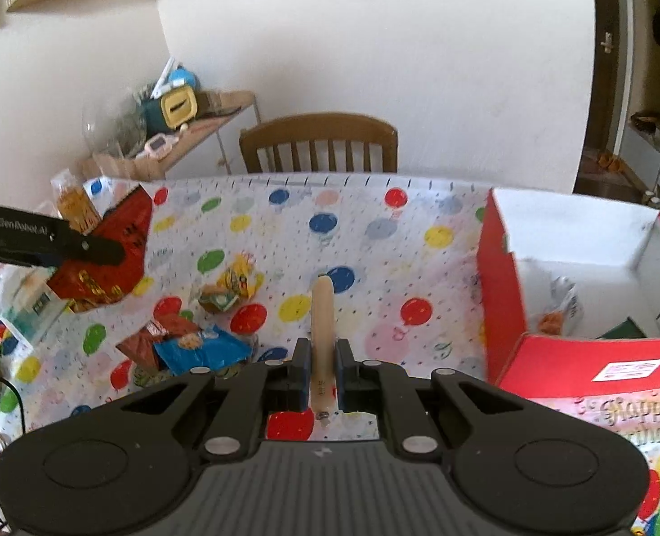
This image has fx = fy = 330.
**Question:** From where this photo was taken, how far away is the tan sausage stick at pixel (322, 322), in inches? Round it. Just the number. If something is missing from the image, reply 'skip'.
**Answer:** 5

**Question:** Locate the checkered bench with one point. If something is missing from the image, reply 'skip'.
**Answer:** skip

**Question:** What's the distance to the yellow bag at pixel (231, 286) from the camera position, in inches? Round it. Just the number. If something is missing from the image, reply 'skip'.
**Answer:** 16

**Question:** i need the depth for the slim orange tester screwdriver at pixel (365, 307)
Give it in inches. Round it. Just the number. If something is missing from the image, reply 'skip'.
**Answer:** skip

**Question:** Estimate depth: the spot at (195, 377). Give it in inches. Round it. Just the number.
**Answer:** 3

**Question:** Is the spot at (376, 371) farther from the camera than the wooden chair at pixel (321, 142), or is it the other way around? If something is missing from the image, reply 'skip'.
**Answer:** wooden chair at pixel (321, 142)

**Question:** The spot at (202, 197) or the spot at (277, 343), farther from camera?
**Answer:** spot at (202, 197)

